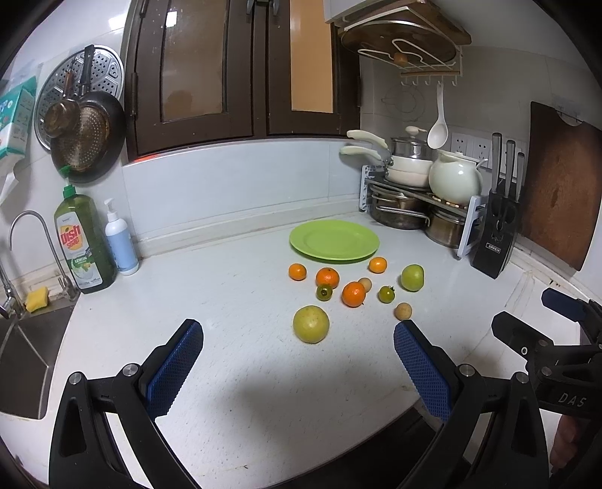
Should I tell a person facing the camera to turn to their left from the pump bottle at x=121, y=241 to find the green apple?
Yes.

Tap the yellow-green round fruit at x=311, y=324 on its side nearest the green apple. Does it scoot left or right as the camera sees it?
Left.

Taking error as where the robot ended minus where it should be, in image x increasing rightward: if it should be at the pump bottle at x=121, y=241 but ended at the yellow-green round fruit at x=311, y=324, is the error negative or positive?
Positive.

